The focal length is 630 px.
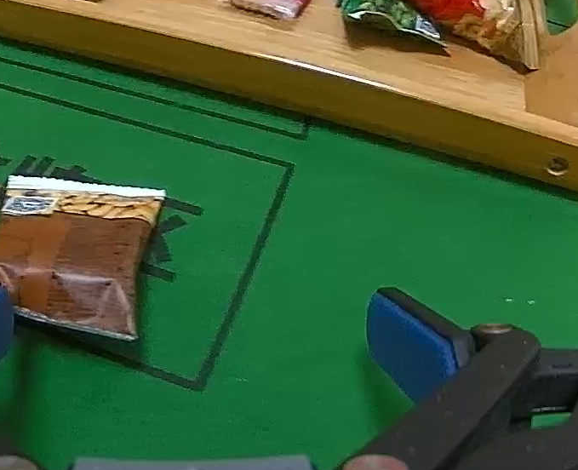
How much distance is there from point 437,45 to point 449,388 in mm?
231

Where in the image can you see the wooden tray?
(371, 98)

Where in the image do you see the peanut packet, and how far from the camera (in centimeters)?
[74, 260], 17.2 centimeters

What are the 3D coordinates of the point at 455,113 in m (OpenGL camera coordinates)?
(0.062, 0.043, -0.226)

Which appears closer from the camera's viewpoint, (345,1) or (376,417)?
(376,417)

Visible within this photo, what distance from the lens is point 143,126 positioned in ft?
0.78

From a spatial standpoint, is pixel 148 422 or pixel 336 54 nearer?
pixel 148 422

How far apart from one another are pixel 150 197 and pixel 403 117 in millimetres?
98

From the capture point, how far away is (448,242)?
0.720ft

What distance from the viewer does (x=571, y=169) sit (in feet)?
0.75

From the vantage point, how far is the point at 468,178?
24.1cm

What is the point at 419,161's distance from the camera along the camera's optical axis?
244 millimetres

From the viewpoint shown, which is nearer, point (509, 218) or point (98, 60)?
point (509, 218)

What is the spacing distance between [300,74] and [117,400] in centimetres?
13.4

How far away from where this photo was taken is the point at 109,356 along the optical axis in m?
0.17

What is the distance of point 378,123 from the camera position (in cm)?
24.0

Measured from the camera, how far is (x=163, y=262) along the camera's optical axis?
0.20 meters

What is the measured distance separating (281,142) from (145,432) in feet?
0.41

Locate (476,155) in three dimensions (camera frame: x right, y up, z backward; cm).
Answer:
(7.3, 2.9, -23.9)
